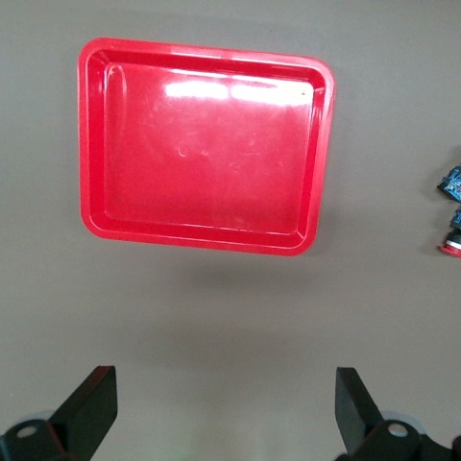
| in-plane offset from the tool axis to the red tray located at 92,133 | Left 205 mm, then up 168 mm. |
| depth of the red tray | 502 mm. |
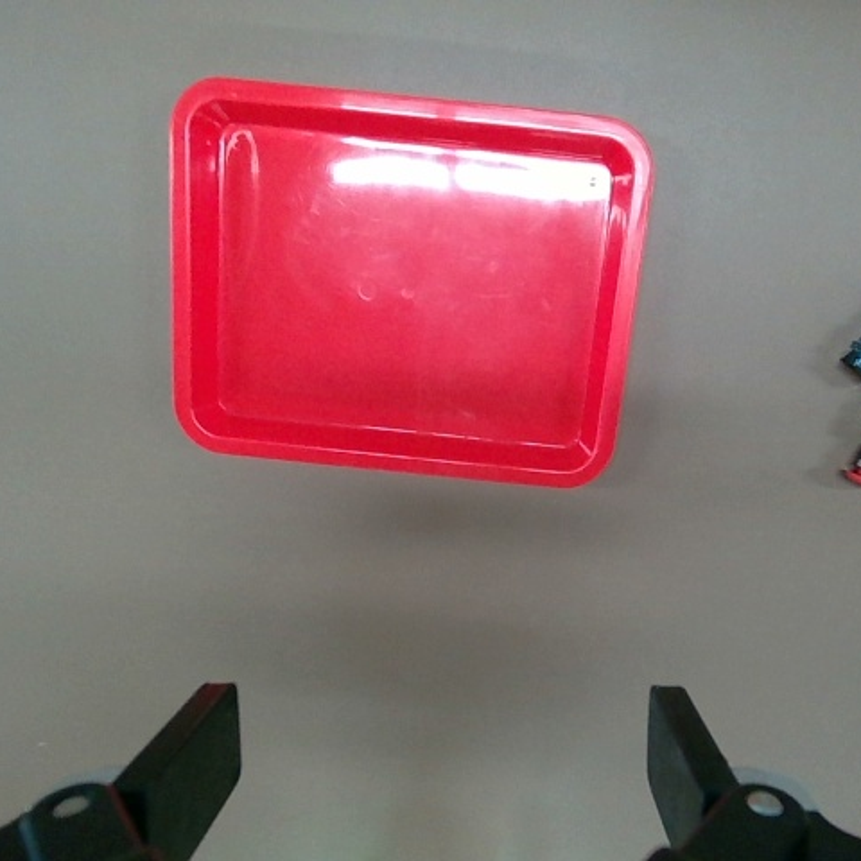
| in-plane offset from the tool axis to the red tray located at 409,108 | Left 45 mm, then up 258 mm. |
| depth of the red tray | 470 mm. |
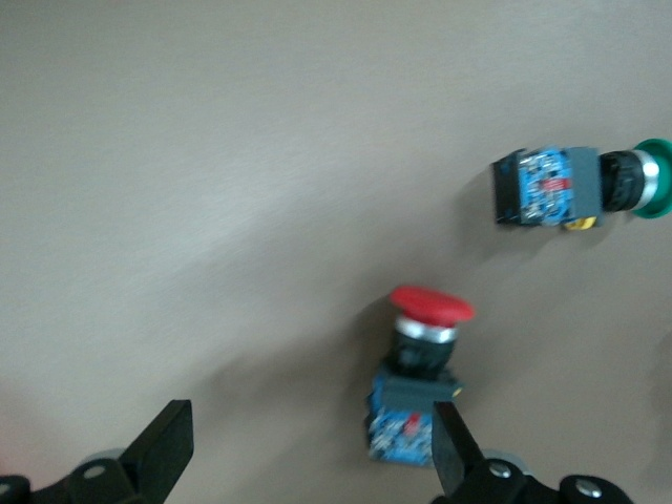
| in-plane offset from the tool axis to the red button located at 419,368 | Right 47 mm, then up 9 mm. |
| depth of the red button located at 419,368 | 186 mm. |
